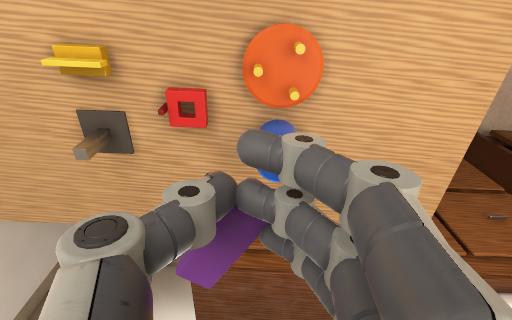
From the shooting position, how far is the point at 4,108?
64.2 cm

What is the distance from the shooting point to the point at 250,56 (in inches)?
22.03

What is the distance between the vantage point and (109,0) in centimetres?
52.5

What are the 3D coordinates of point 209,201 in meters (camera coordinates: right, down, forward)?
(-0.022, 0.020, 0.123)

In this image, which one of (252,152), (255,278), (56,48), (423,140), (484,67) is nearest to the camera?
(252,152)

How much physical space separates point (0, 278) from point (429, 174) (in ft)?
5.283

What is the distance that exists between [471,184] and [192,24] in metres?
1.362

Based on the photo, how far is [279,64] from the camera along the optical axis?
1.863 ft

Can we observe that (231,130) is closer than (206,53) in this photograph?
No

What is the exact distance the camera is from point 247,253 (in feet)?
2.747

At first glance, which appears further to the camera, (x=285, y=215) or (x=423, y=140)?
(x=423, y=140)

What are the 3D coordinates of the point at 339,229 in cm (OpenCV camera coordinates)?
(3.5, 2.9, 10.8)

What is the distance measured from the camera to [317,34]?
0.556 metres

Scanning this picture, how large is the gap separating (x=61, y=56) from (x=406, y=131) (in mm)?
827

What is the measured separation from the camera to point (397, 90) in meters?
0.618

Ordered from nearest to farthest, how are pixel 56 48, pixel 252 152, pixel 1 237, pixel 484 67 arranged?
pixel 252 152, pixel 56 48, pixel 484 67, pixel 1 237

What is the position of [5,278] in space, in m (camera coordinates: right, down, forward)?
(-1.026, 0.486, 1.061)

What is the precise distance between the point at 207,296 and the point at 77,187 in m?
0.519

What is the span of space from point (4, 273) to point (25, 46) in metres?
1.006

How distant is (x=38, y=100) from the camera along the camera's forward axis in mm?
632

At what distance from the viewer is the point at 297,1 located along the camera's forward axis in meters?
0.525

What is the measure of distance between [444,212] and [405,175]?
3.855 ft

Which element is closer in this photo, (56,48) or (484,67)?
(56,48)
